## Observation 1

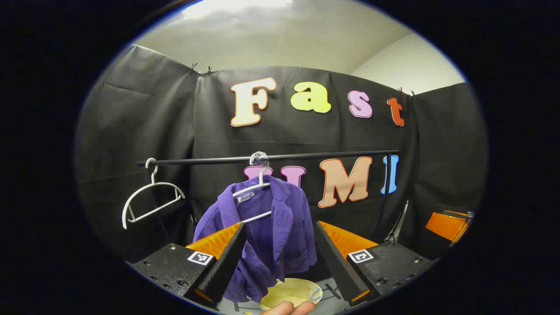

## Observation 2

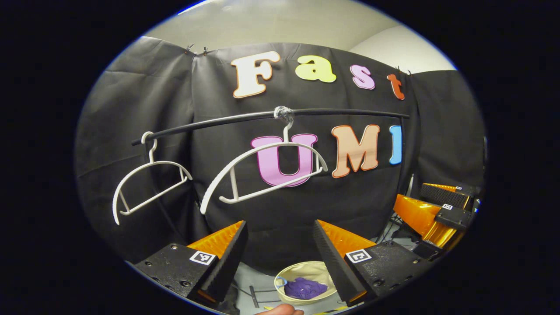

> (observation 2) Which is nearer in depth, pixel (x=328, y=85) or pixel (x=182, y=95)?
Pixel (x=182, y=95).
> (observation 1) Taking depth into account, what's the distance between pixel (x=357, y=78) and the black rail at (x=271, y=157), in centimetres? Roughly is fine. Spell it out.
Ninety-one centimetres.
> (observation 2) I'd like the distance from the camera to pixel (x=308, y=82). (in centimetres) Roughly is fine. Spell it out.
Sixty centimetres.
